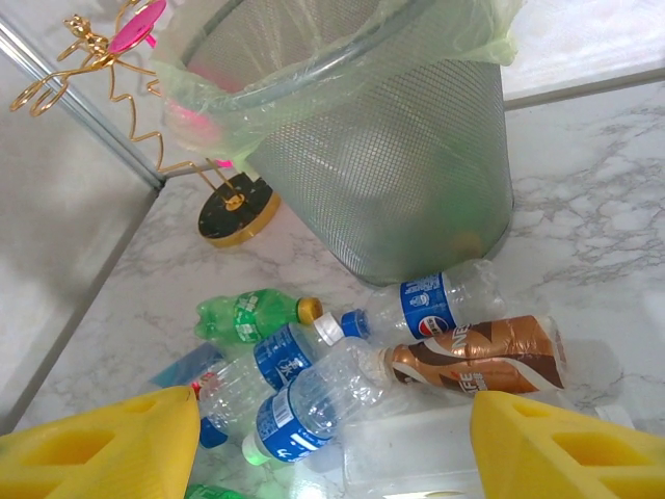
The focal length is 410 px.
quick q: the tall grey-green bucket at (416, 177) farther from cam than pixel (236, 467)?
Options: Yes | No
No
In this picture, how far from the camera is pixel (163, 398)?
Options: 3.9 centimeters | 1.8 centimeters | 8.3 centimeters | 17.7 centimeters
8.3 centimeters
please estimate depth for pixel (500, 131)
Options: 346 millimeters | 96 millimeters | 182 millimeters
346 millimeters
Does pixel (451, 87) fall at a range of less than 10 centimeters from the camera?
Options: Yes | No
No
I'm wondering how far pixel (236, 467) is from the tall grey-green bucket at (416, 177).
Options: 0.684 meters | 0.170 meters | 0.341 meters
0.341 meters
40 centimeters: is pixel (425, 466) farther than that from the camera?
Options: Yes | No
No
